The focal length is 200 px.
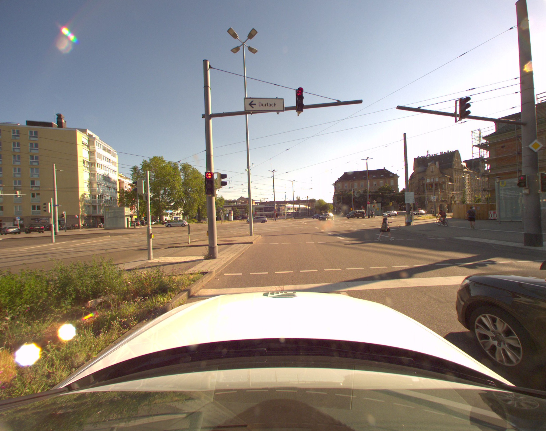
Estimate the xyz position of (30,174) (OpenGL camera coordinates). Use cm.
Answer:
(-5389, 849, -4465)

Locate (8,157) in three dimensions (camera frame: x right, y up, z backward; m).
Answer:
(-57.24, 11.99, -43.52)

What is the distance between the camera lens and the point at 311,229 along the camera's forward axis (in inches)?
819

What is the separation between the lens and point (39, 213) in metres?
45.1

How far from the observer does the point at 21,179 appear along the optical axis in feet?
145

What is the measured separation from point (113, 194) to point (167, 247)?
65461 mm

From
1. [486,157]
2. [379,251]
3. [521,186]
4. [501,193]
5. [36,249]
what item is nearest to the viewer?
[379,251]

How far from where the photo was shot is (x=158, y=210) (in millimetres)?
61625

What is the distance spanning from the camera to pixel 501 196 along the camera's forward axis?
2058 cm

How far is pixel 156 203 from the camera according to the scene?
6241 centimetres

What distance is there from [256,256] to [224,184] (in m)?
2.96

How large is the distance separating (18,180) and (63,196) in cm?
854

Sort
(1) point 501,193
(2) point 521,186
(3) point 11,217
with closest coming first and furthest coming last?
(2) point 521,186 < (1) point 501,193 < (3) point 11,217

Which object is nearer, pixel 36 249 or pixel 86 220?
pixel 36 249

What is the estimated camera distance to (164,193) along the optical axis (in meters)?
62.2

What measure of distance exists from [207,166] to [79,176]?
59.3 meters

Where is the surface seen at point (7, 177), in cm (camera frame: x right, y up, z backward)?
(-5722, 764, -4348)

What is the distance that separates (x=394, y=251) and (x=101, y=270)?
931 cm

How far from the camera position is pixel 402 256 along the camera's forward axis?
740 cm

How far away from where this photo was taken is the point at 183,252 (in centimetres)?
953

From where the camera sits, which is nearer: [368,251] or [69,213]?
[368,251]

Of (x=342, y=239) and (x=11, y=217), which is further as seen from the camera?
(x=11, y=217)

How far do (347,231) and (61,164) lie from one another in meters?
62.9
